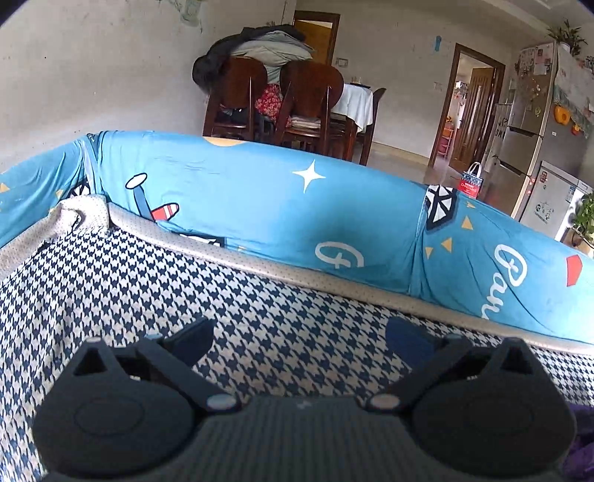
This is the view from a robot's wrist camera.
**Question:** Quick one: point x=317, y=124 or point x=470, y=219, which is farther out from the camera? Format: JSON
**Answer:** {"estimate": "point x=317, y=124"}

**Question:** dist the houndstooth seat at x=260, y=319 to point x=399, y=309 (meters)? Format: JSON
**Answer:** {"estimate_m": 0.206}

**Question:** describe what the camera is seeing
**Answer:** A black two-fingered gripper is over a houndstooth-patterned sofa with a bright blue printed cover along its back, with a dining area and kitchen appliances behind it.

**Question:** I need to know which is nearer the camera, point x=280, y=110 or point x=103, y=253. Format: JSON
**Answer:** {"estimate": "point x=103, y=253"}

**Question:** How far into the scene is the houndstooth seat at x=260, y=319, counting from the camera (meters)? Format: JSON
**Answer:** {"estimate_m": 0.351}

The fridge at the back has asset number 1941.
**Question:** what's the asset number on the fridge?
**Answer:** 1941

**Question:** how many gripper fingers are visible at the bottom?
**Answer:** Two

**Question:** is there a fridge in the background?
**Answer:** Yes, there's a silver-grey fridge on the right side of the room.

